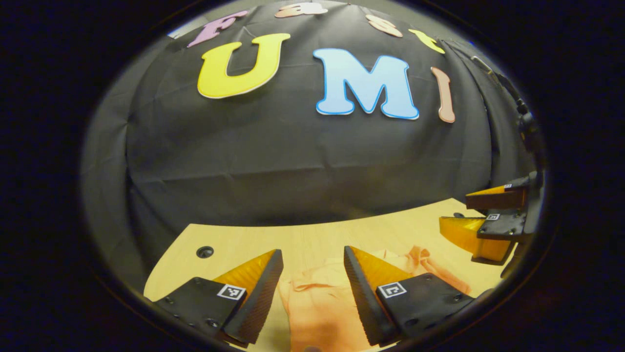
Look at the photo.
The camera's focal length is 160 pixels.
The distance from the camera to pixel (361, 229) is 428 millimetres.
Between pixel (242, 253) and pixel (322, 187), the distance is 325 millimetres.
Pixel (264, 176) sits 466 millimetres from the camera.
